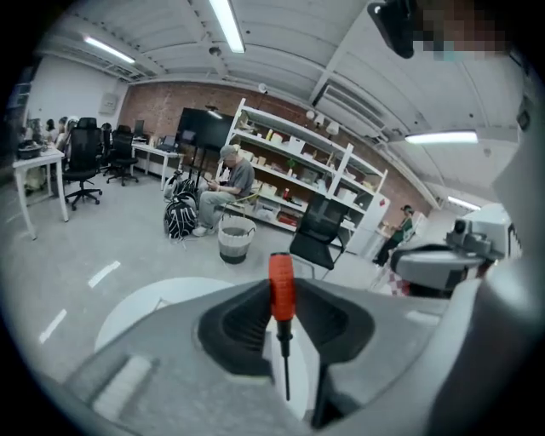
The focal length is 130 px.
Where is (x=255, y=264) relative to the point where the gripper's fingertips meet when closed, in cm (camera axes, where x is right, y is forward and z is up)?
(-29.2, 134.9, -52.1)

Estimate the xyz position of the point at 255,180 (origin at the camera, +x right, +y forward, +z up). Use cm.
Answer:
(-42.4, 229.3, 64.9)

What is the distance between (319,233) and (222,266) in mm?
1197

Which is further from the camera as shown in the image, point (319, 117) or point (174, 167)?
point (174, 167)

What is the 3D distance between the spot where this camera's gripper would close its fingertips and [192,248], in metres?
1.564

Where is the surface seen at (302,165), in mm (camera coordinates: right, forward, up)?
(494, 2552, 1056)

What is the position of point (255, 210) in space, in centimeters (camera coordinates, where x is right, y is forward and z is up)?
(-42.0, 222.7, 9.6)

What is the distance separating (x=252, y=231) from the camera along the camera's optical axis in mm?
1278

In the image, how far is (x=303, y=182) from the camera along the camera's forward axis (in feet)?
7.261

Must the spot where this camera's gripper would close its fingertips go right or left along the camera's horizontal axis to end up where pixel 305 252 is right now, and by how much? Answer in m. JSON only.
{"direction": "right", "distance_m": 0.258}

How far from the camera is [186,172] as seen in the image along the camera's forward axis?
97.16 inches

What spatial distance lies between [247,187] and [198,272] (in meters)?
1.139

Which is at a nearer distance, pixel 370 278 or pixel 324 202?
pixel 324 202

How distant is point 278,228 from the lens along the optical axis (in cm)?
255.8

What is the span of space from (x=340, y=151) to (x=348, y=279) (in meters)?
2.226

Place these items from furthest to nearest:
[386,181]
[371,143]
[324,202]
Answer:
[386,181] > [371,143] > [324,202]

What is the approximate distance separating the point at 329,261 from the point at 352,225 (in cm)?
160.8

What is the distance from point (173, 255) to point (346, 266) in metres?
2.608

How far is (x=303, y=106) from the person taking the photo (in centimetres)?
210.9

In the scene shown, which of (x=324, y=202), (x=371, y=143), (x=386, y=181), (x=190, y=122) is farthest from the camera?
(x=386, y=181)

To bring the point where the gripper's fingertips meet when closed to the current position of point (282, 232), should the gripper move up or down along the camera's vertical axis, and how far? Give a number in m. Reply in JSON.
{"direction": "down", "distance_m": 0.272}

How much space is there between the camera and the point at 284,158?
2.561 m

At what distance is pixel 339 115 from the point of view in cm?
198.6

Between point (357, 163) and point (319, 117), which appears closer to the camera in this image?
point (319, 117)

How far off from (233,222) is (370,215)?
2674mm

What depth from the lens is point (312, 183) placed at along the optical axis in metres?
2.317

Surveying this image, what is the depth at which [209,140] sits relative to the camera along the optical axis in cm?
205.4
